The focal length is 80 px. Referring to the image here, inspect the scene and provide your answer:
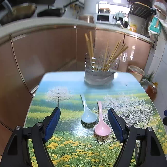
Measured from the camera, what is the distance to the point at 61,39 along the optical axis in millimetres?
492

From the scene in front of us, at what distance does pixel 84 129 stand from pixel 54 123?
0.17 meters

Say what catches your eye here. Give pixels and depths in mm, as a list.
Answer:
- blue spoon (88, 114): 253 mm

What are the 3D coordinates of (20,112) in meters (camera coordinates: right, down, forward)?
(-0.366, 0.159, 0.329)

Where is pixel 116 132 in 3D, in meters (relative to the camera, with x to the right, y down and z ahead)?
(0.038, 0.056, 0.074)

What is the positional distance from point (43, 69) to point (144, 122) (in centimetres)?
59.7

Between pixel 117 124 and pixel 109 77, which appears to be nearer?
pixel 117 124

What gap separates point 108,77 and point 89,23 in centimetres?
80.9

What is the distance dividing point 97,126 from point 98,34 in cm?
124.8

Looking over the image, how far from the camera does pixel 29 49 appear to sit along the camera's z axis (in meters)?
0.30

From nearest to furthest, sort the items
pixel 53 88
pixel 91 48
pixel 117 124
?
pixel 117 124 → pixel 91 48 → pixel 53 88

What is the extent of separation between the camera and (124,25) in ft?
3.48

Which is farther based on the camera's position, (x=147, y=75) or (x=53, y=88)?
(x=147, y=75)

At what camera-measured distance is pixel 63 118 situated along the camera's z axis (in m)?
0.25

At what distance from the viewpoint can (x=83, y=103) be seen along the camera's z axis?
291 mm

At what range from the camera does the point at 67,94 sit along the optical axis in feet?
1.11

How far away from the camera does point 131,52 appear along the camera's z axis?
0.99 metres

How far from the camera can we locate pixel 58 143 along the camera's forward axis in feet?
0.59
